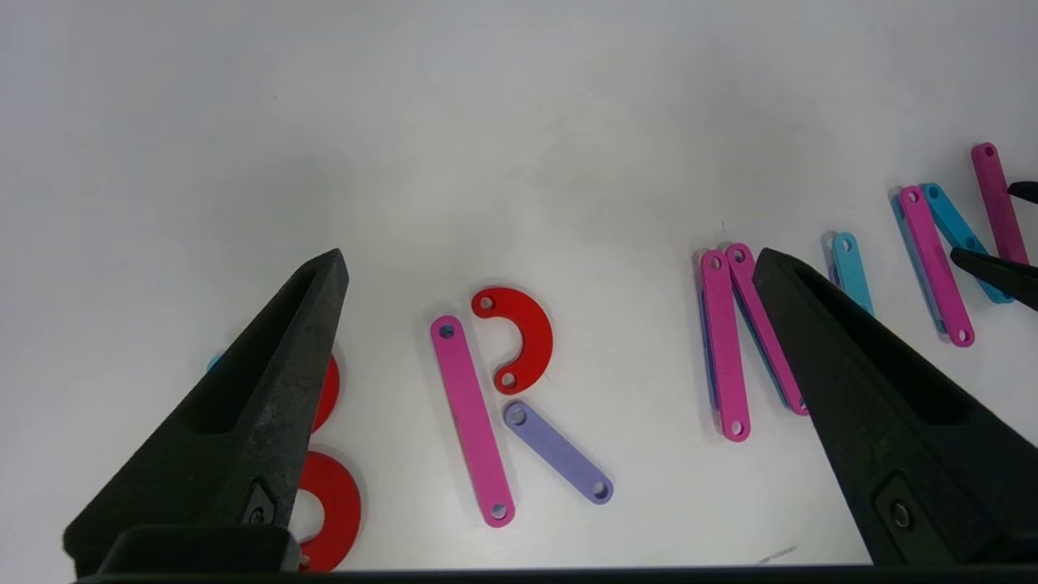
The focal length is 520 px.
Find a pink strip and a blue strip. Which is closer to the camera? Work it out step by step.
Pink strip: at (481, 453), depth ≈ 31.5 cm
Blue strip: at (957, 232), depth ≈ 40.7 cm
Compare the depths: 31.5 < 40.7
Answer: pink strip
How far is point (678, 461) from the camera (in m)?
0.348
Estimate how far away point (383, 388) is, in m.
0.319
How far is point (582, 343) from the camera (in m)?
0.347
